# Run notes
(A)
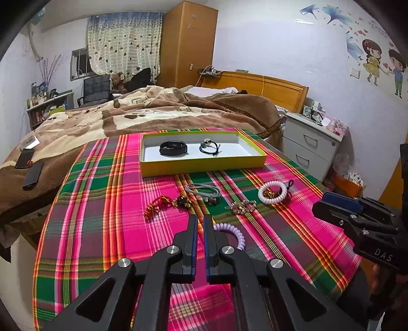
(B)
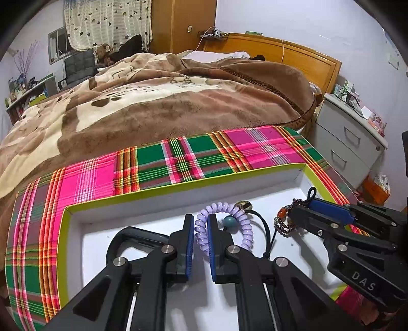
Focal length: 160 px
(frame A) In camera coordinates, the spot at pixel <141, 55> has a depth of 6 feet.
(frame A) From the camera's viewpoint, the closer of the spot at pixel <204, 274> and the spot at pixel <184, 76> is the spot at pixel <204, 274>.
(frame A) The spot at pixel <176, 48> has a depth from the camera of 5 feet.
